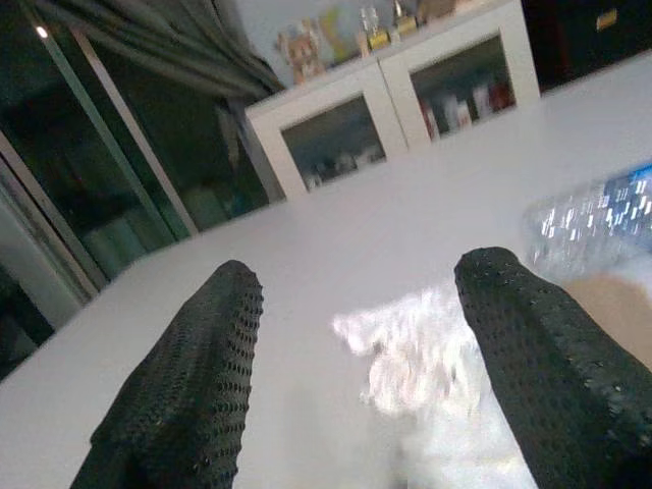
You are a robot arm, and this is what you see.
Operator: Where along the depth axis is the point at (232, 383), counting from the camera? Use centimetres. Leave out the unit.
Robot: 7.3
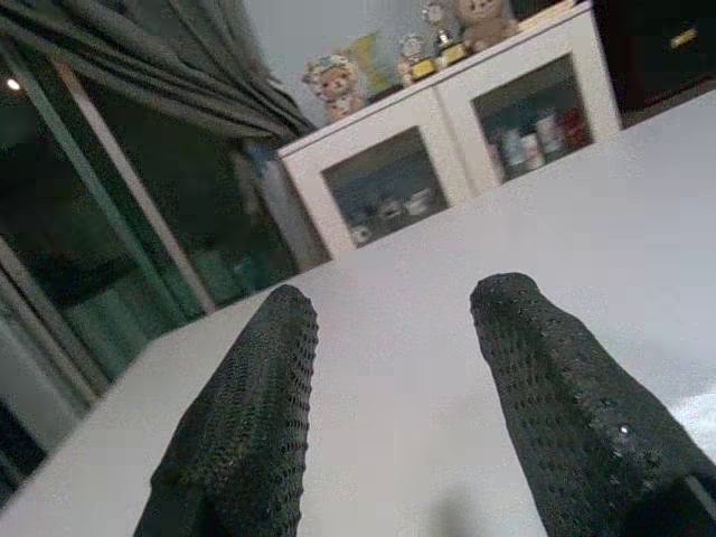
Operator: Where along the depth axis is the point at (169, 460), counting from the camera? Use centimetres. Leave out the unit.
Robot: 6.1
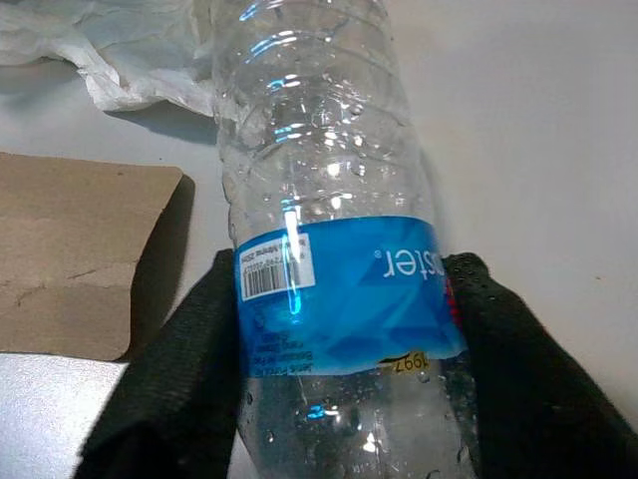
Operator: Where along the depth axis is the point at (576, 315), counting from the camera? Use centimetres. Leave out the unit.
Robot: 12.3
